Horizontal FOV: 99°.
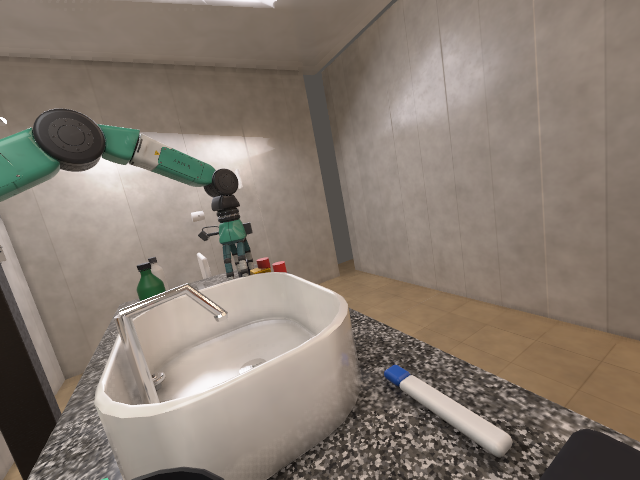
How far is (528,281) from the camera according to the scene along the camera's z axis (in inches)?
78.08

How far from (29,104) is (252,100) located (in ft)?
5.993

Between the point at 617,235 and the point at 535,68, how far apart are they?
108.0 centimetres

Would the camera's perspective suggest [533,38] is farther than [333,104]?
No

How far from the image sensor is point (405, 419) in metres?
0.349

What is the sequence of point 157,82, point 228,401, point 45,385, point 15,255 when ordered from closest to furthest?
1. point 228,401
2. point 45,385
3. point 15,255
4. point 157,82

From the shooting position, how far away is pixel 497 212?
2.048m

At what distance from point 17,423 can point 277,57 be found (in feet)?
10.937

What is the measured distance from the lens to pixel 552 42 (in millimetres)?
1563

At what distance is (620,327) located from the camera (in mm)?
1617

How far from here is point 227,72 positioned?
2.868 metres

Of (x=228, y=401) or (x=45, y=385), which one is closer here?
(x=228, y=401)

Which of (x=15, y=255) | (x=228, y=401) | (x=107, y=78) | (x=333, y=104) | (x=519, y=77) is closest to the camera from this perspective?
(x=228, y=401)

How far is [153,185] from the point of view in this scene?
8.534 ft

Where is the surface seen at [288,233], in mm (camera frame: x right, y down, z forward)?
(-381, -79, 3315)

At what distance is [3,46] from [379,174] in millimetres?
3182

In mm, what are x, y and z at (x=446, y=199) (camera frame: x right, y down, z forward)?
(1099, -352, 2382)

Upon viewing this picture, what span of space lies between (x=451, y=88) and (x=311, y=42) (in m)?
1.473

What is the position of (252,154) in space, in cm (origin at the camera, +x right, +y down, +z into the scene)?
(-75.0, -95.0, 304.6)

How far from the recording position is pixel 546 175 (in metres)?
1.739

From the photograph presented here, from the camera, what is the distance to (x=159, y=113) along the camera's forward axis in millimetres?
2592

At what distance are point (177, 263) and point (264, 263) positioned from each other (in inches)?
85.72

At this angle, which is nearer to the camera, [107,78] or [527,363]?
[527,363]
